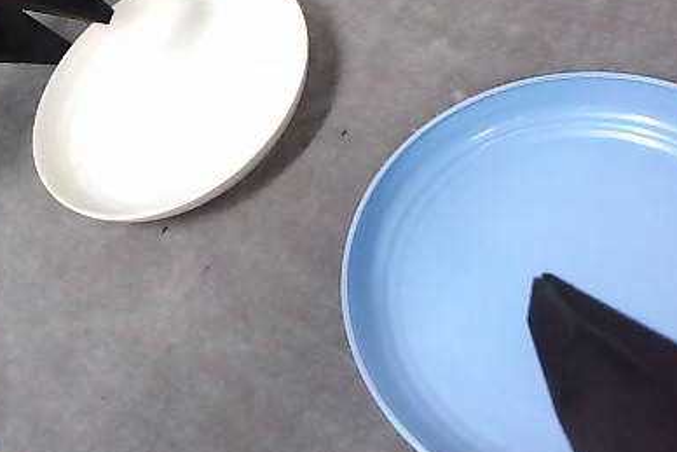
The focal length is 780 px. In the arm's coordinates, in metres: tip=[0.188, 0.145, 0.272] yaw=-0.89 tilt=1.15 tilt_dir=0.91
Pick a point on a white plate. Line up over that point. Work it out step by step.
White plate: at (170, 98)
Where the gripper would land: below the picture
Gap right in the picture: about -0.166 m
Gap up in the picture: about 0.294 m
Picture right, in the arm's axes = (cos(yaw), sin(yaw)) = (cos(-0.89), sin(-0.89)) = (0.629, -0.777)
Picture up, in the arm's axes = (-sin(yaw), cos(yaw)) = (0.777, 0.629)
Move = gap right * picture right + gap up * picture up = -0.166 * (0.629, -0.777) + 0.294 * (0.777, 0.629) = (0.124, 0.314) m
Target = tip + move = (0.188, 0.145) + (0.124, 0.314) = (0.312, 0.459) m
Length of the move = sqrt(0.124^2 + 0.314^2) = 0.338 m
Lined up before the move (within 0.02 m)? 0.338 >= 0.02, so no
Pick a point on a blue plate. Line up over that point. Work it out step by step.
Blue plate: at (632, 185)
Where the gripper would land: below the picture
Gap right in the picture: about 0.078 m
Gap up in the picture: about 0.154 m
Picture right, in the arm's axes = (cos(yaw), sin(yaw)) = (cos(-0.89), sin(-0.89)) = (0.629, -0.777)
Picture up, in the arm's axes = (-sin(yaw), cos(yaw)) = (0.777, 0.629)
Move = gap right * picture right + gap up * picture up = 0.078 * (0.629, -0.777) + 0.154 * (0.777, 0.629) = (0.169, 0.036) m
Target = tip + move = (0.188, 0.145) + (0.169, 0.036) = (0.357, 0.181) m
Length of the move = sqrt(0.169^2 + 0.036^2) = 0.173 m
Lined up before the move (within 0.02 m)? 0.173 >= 0.02, so no
